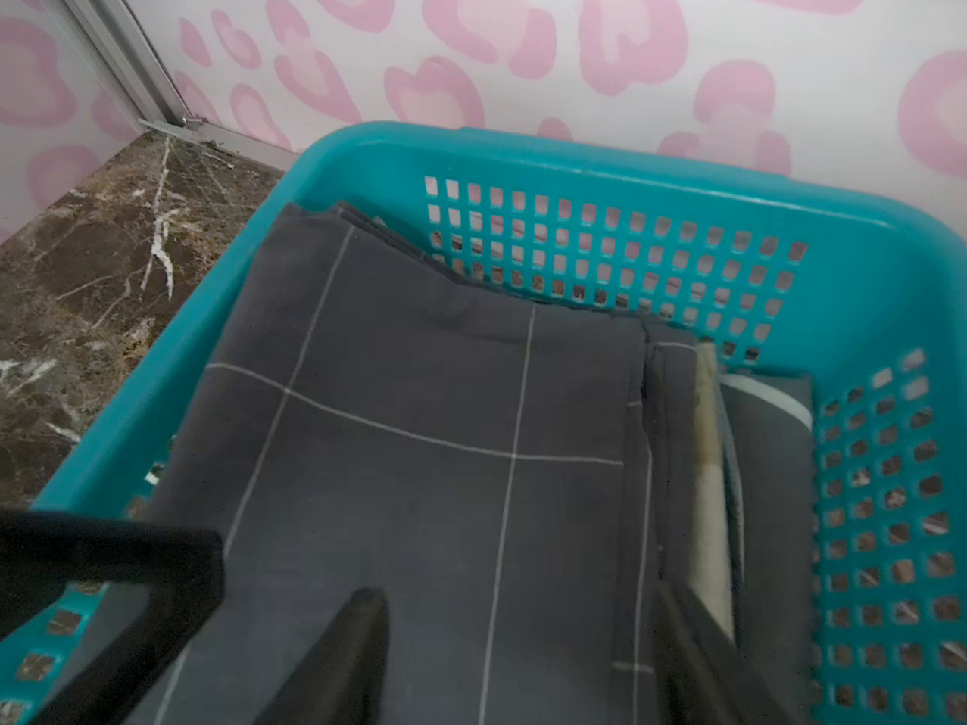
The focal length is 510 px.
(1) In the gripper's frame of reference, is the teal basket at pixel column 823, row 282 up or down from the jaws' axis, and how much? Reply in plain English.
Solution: Looking through the wrist camera, the vertical separation between the gripper's forward line and the teal basket at pixel column 823, row 282 is 1.1 centimeters up.
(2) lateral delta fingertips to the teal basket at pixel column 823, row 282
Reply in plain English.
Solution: Relative to the jaws, the side-to-side position of the teal basket at pixel column 823, row 282 is 12.5 centimeters to the right.
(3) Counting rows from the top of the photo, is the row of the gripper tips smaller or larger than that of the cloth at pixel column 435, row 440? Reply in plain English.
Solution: The row number is larger for the gripper tips.
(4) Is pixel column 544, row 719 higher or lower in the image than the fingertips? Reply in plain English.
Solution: In the image, pixel column 544, row 719 appears lower than the fingertips.
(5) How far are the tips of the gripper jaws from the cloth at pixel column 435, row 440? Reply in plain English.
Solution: From the end effector fingertips to the cloth at pixel column 435, row 440 it is 9.5 centimeters.
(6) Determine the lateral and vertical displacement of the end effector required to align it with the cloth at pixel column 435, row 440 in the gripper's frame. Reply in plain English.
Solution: The alignment correction needed for the cloth at pixel column 435, row 440 in gripper coordinates is 2.9 centimeters to the left and 3.0 centimeters down.
